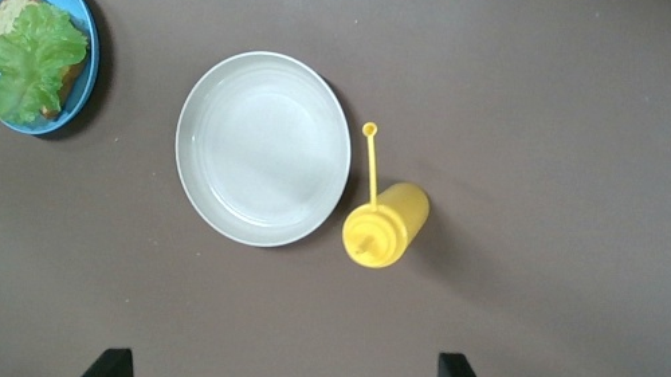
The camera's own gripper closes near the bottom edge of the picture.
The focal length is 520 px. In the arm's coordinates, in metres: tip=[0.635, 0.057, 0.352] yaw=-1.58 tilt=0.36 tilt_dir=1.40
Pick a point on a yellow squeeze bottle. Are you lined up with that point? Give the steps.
Yellow squeeze bottle: pixel (379, 230)
Where the gripper would land: (437, 214)
Offset right in the picture ≈ -0.021 m
Offset up in the picture ≈ 0.009 m (measured parallel to the ground, though from here the point appears below the landing spot)
Picture right, in the arm's axes = (cos(yaw), sin(yaw)) = (cos(-1.58), sin(-1.58)) = (-0.009, -1.000)
Picture up, in the arm's axes = (-sin(yaw), cos(yaw)) = (1.000, -0.009)
Move = offset right × picture right + offset up × picture up = -0.021 × (-0.009, -1.000) + 0.009 × (1.000, -0.009) = (0.009, 0.021) m
New position = tip + move = (0.635, 0.057) + (0.009, 0.021) = (0.644, 0.078) m
Distance to move = √(0.009² + 0.021²) = 0.023 m
Lined up (within 0.02 m)? 0.023 ≥ 0.02, so no
